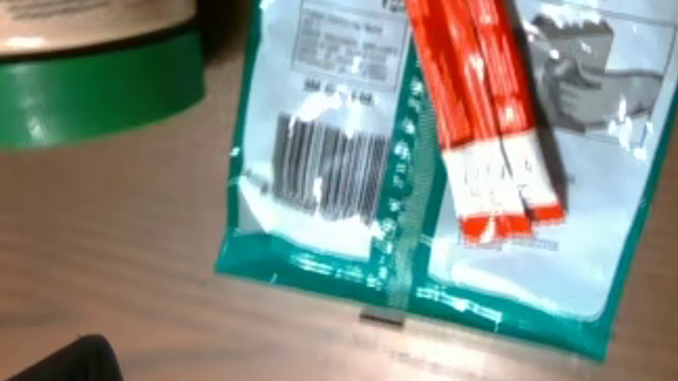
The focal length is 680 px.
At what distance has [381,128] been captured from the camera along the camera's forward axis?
0.702 ft

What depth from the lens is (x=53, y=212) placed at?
279 millimetres

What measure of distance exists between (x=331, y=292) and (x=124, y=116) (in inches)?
3.80

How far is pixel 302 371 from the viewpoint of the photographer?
277 millimetres

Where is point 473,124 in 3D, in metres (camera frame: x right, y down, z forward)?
(0.040, -0.019, 0.194)

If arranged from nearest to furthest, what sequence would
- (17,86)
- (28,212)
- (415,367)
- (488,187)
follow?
(17,86)
(488,187)
(415,367)
(28,212)

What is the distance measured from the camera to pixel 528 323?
0.754ft

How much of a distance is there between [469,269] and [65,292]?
0.542 ft

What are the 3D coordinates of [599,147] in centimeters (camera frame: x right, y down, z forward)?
(7.9, -1.3, 19.6)

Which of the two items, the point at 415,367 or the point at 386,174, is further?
the point at 415,367

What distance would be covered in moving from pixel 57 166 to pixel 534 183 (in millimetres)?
177

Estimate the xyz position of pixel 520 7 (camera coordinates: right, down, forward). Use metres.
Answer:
(0.052, -0.052, 0.185)

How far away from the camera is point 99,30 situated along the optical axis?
17.7cm

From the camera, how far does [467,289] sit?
0.752ft

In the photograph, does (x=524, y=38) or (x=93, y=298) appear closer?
(x=524, y=38)

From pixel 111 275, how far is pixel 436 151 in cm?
14.4

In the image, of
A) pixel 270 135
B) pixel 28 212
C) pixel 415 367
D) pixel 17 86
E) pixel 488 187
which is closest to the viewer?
pixel 17 86

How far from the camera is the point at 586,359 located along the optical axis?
0.784 feet

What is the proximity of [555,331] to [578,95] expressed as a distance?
86 millimetres

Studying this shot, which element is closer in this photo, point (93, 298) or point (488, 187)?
point (488, 187)

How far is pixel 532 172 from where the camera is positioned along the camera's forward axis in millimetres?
194

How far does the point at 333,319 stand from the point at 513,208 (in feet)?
0.302

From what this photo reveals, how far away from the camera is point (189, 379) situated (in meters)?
0.294
